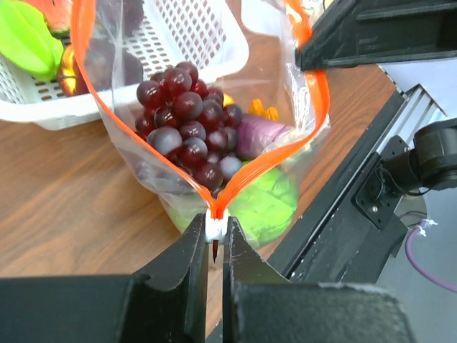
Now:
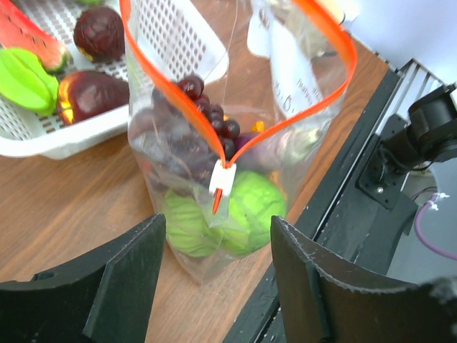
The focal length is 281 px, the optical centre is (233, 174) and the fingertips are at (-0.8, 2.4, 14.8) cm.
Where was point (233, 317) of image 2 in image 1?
[216, 320]
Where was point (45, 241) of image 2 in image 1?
[25, 217]
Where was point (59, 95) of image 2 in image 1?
[63, 61]
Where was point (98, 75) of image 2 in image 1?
[108, 46]
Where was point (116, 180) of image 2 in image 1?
[111, 161]
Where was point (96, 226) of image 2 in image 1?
[83, 208]
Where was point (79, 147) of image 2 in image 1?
[76, 121]
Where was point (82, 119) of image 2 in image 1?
[85, 92]
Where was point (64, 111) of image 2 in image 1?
[65, 80]
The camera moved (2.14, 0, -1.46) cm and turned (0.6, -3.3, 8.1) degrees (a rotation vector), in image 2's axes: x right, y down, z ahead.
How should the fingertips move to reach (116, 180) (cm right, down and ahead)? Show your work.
In image 1: (111, 161)
Lens distortion: small
With the camera's turn undone = (111, 161) rotated by (-0.6, 3.3, -8.1) degrees = (129, 180)
Parallax in x = 129 - 116 = 13 px
Pixels from centre = 129 - 233 = -104 px
Depth = (focal length · move right - pixels from centre · move ahead) / parallax = (281 · 2.14 - (-104) · (-1.46)) / 13 = (601.34 - 151.84) / 13 = 449.5 / 13 = 34.6 cm
Right of the camera = (x - centre x) · depth / focal length = (116 - 233) · 34.6 / 281 = -14.4 cm
Down from the camera = (y - centre y) · depth / focal length = (180 - 174) · 34.6 / 281 = 0.7 cm
Offset = (right, down, depth) - fingertips = (-14.4, 0.7, 34.6) - (-0.8, 2.4, 14.8) = (-13.6, -1.7, 19.8) cm
Between the fingers? no
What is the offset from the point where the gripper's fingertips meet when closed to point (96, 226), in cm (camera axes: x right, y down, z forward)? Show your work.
In image 1: (83, 208)
Lens distortion: small
With the camera's turn undone = (83, 208) rotated by (-0.6, 3.3, -8.1) degrees = (109, 229)
Parallax in x = 109 - 96 = 13 px
Pixels from centre = 109 - 233 = -124 px
Depth = (focal length · move right - pixels from centre · move ahead) / parallax = (281 · 2.14 - (-124) · (-1.46)) / 13 = (601.34 - 181.04) / 13 = 420.3 / 13 = 32.3 cm
Right of the camera = (x - centre x) · depth / focal length = (96 - 233) · 32.3 / 281 = -15.7 cm
Down from the camera = (y - centre y) · depth / focal length = (226 - 174) · 32.3 / 281 = 6.0 cm
Offset = (right, down, depth) - fingertips = (-15.7, 6.0, 32.3) - (-0.8, 2.4, 14.8) = (-14.9, 3.6, 17.5) cm
Between the fingers? no
